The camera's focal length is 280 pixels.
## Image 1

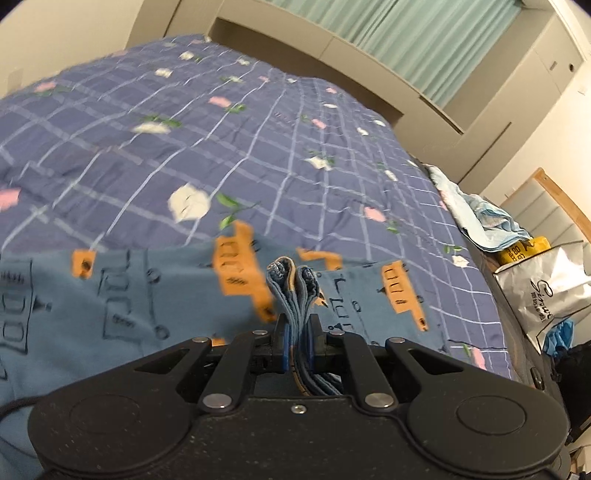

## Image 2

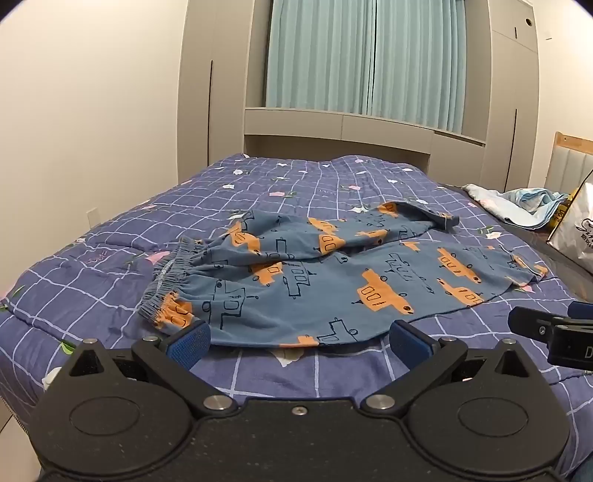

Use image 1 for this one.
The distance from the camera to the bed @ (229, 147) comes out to 35.5cm.
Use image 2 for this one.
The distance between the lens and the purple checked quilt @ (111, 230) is 44.0cm.
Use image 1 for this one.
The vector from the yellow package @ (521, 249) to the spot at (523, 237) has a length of 5.9cm.
